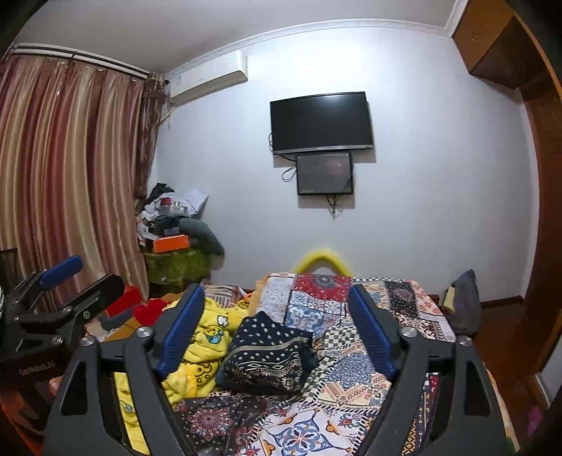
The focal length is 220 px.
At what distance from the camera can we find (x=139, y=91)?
152.3cm

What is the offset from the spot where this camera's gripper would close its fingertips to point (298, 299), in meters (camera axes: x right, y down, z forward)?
(0.084, 0.200, 0.606)

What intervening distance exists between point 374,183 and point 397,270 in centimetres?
64.5

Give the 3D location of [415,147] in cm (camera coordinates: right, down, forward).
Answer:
(98.0, -59.0, 118.2)

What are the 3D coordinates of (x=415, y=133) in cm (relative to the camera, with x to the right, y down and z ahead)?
(98.8, -69.6, 116.1)

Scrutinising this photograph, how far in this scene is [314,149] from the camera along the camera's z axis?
137.3 cm

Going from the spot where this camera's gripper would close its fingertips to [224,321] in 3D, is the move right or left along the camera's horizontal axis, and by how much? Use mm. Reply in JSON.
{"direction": "left", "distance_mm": 153}

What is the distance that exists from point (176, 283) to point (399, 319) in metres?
1.461

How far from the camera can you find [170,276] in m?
1.482

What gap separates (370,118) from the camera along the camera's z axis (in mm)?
1213

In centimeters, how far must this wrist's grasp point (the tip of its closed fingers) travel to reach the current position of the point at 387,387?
42.4

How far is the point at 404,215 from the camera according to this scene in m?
1.297

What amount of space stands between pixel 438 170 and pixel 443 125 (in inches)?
14.00

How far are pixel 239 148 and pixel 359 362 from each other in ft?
5.329

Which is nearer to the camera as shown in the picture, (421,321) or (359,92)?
(421,321)

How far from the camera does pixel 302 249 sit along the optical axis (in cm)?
158.7

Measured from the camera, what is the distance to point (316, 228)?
1529 mm

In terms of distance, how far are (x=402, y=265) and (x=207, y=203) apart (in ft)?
5.401

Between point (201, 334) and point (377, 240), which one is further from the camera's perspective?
point (377, 240)

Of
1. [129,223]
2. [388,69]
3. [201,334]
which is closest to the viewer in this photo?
[201,334]

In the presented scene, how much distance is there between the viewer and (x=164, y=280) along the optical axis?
1520 millimetres

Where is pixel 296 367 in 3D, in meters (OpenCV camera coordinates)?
(0.046, 0.279, 0.384)

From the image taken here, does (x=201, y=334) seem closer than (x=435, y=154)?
Yes

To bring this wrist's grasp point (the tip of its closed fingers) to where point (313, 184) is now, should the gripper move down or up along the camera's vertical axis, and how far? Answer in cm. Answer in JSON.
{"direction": "up", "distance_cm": 35.7}

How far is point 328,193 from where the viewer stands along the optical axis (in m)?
1.400

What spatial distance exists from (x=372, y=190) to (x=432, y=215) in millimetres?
484

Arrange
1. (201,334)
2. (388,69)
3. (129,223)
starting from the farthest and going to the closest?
(129,223) → (388,69) → (201,334)
